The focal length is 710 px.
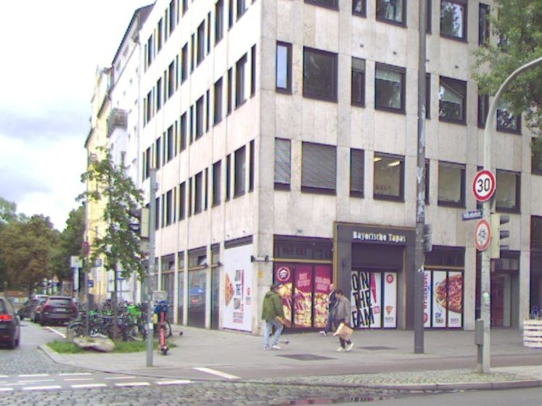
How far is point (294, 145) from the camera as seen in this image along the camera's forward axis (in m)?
26.1

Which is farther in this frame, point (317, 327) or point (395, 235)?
point (395, 235)

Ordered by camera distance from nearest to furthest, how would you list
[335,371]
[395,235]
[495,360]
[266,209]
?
[335,371]
[495,360]
[266,209]
[395,235]

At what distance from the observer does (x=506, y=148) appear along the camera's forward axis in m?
30.5

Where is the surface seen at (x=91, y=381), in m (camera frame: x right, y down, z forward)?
(-2.82, 2.72, 11.38)

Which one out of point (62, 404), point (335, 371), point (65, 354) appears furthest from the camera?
point (65, 354)

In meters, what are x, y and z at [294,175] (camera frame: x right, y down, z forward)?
(0.88, -0.95, 25.96)

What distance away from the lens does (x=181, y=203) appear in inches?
1399

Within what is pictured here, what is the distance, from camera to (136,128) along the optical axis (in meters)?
48.7

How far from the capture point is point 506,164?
3040 cm

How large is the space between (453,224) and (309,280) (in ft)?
23.2

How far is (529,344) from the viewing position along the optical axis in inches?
771

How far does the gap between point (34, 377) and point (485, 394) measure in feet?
23.7

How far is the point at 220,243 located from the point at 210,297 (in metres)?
2.92

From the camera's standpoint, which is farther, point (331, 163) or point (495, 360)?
point (331, 163)

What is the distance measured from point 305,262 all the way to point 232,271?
10.2 feet

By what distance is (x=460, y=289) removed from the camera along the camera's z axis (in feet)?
94.3

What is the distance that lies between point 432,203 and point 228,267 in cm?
850

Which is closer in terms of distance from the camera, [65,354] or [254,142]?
[65,354]

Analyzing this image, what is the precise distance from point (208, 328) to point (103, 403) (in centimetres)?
1687

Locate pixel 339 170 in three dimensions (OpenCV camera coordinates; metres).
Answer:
(2.58, -1.16, 26.77)

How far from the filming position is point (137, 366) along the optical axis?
13.7 metres

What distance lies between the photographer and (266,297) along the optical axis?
19.5 meters
